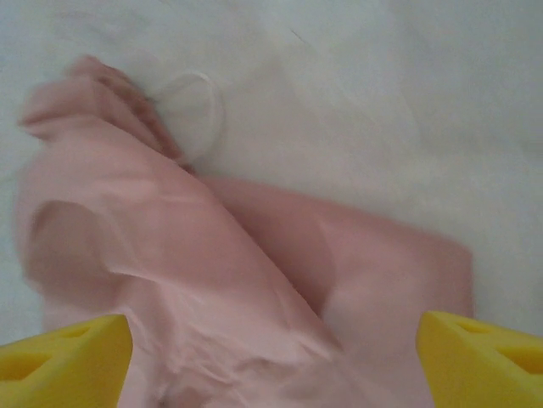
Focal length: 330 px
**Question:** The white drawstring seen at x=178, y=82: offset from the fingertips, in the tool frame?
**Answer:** left 0.097 m, up 0.033 m, forward 0.304 m

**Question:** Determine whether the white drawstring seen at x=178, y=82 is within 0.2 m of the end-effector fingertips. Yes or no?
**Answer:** no

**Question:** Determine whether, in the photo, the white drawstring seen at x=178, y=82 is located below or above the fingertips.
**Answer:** above

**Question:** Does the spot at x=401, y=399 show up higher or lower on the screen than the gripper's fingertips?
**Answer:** lower

